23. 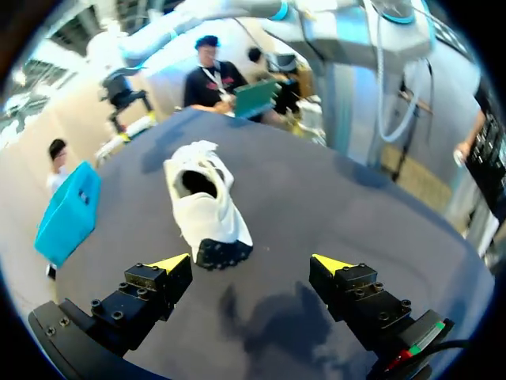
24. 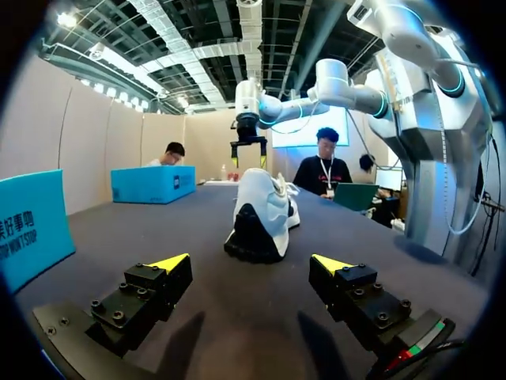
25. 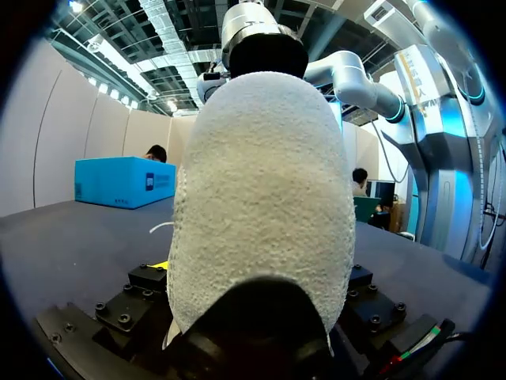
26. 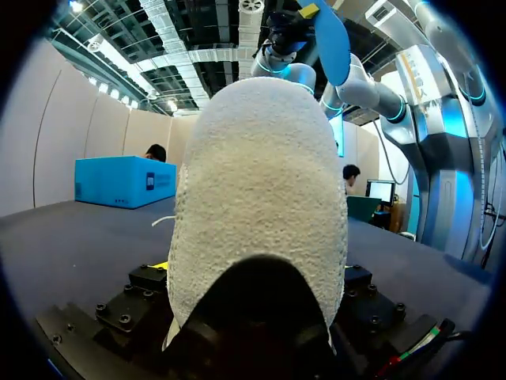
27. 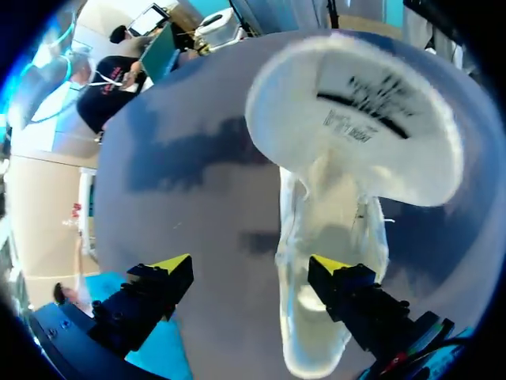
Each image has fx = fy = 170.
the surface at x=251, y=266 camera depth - 0.210 m.
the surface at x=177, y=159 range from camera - 0.281 m.
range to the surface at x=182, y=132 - 0.282 m.
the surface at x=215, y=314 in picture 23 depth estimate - 0.175 m.
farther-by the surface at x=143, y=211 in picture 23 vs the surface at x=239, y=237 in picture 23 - 0.123 m.
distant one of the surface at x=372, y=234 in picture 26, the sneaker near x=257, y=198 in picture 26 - The surface at x=372, y=234 in picture 26.
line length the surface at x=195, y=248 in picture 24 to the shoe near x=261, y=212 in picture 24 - 0.127 m.
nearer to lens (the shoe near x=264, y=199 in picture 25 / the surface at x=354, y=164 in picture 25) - The shoe near x=264, y=199 in picture 25.
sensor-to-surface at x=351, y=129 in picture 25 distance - 2.126 m.
